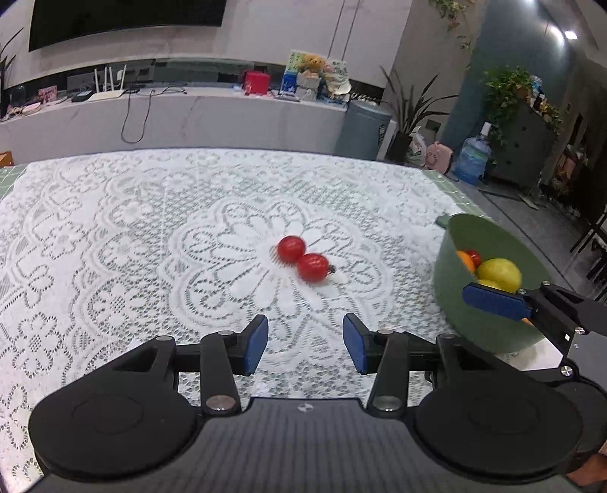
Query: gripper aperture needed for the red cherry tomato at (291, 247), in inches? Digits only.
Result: 1.2
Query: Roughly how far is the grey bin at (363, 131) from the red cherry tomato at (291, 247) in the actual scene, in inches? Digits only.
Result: 53.8
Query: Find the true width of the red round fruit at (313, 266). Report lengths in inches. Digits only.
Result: 1.2
